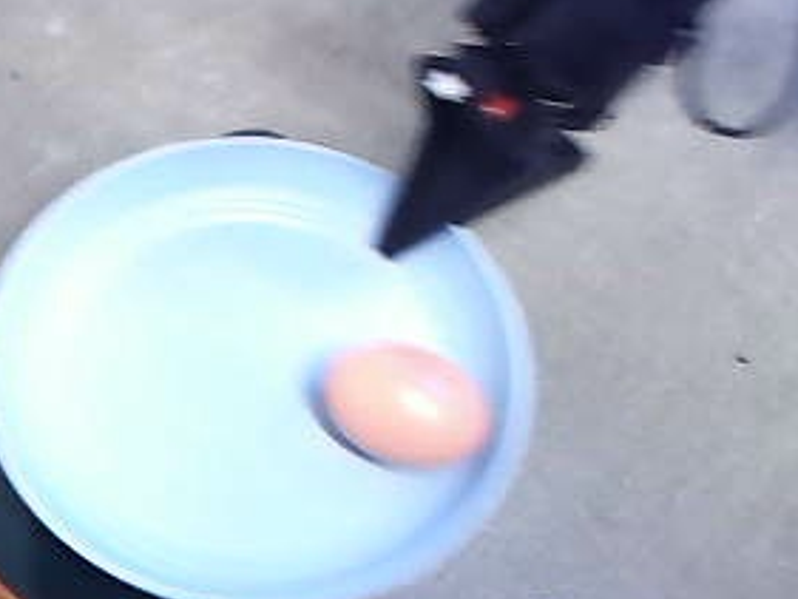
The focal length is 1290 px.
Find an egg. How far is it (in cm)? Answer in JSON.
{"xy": [401, 404], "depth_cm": 49.8}
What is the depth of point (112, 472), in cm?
50.5
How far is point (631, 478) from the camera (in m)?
0.53
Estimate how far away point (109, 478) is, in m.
0.50
